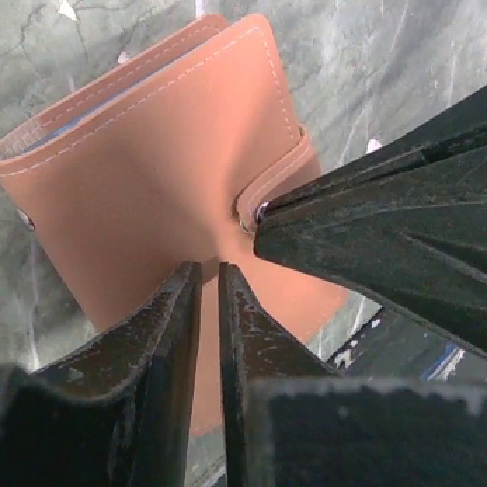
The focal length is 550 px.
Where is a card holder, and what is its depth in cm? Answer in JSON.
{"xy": [135, 185], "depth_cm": 13.0}
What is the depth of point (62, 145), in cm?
11.7
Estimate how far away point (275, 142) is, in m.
0.152
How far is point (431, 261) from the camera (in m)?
0.127
